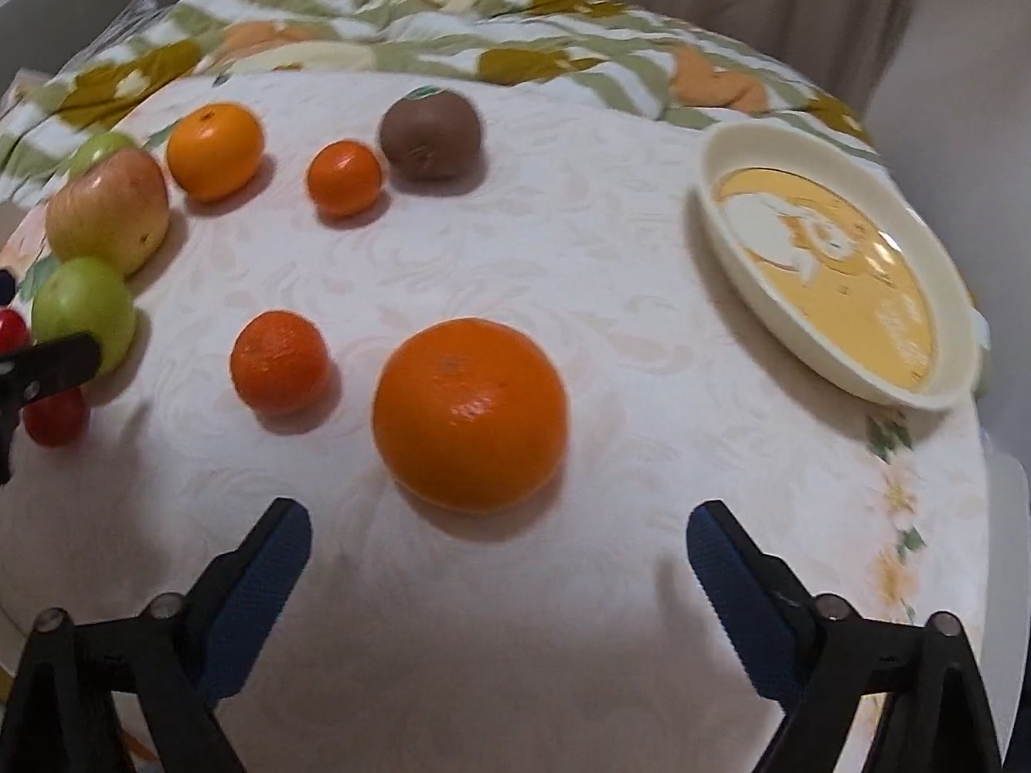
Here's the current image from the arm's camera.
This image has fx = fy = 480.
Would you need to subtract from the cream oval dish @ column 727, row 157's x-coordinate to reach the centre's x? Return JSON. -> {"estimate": "yes"}
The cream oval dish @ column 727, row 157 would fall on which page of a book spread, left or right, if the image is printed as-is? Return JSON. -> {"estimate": "right"}
